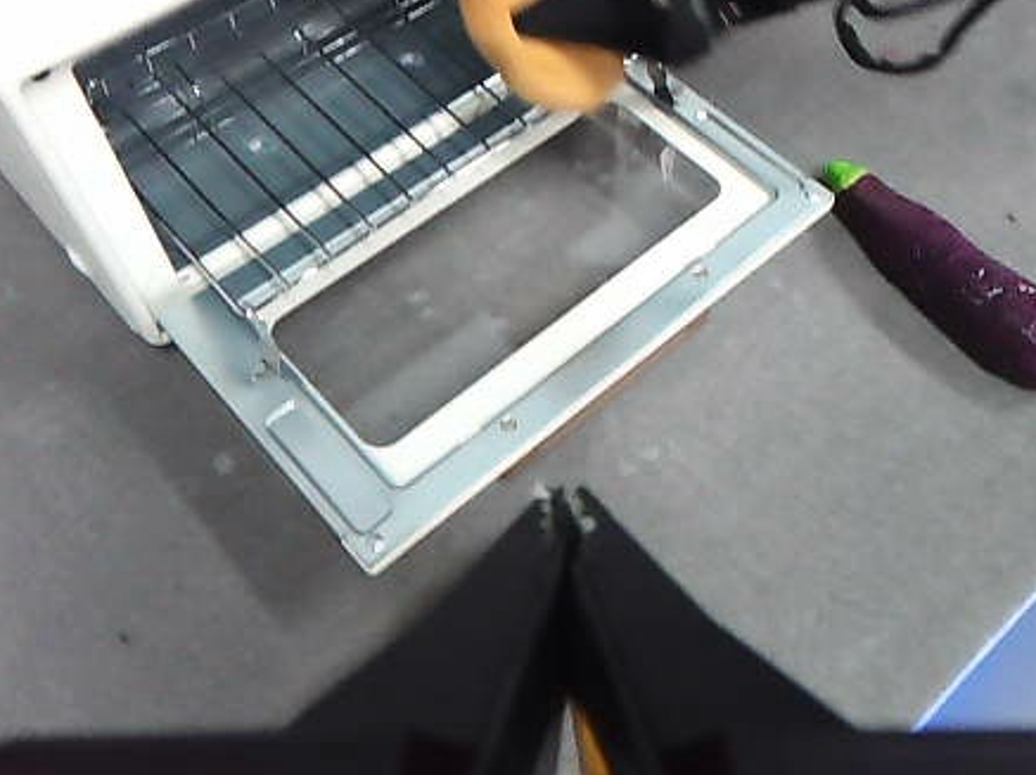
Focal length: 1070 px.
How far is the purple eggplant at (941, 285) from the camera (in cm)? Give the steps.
Actual span ≈ 4.1 cm
Endpoints: (922, 312), (972, 243)
Span in pixels = √((972 − 922)² + (312 − 243)²) = 85 px
Depth = focal length × actual span / span in pixels = 1070 × 4.1 / 85 = 51.6 cm
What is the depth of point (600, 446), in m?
0.507
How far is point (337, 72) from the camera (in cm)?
59.5
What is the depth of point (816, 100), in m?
0.630
